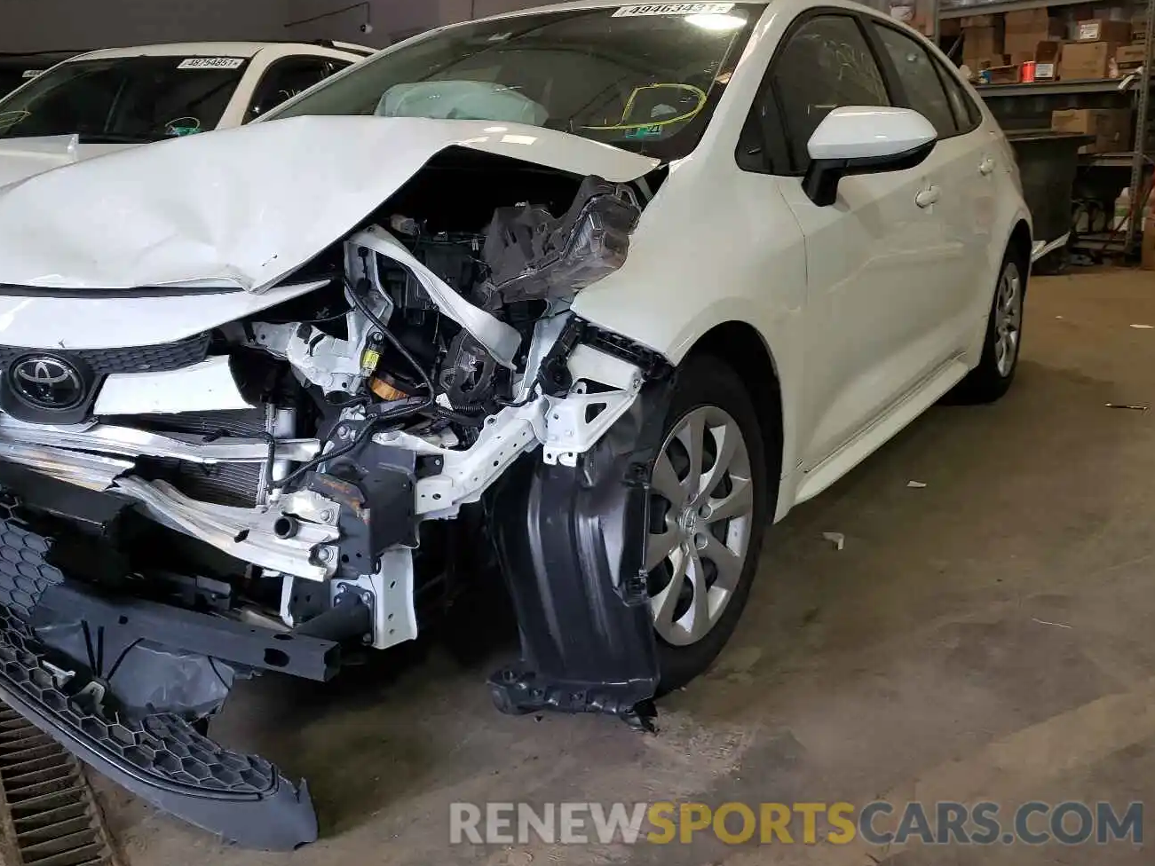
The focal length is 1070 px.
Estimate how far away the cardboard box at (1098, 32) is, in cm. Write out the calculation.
Edge pixels: (1073, 29), (1130, 32)
True size ≈ 41.6 cm
Size in the image = √((1130 − 1073)² + (32 − 29)²) = 57 px
Depth = focal length × true size ÷ size in the image = 1070 × 41.6 ÷ 57 = 780.9 cm
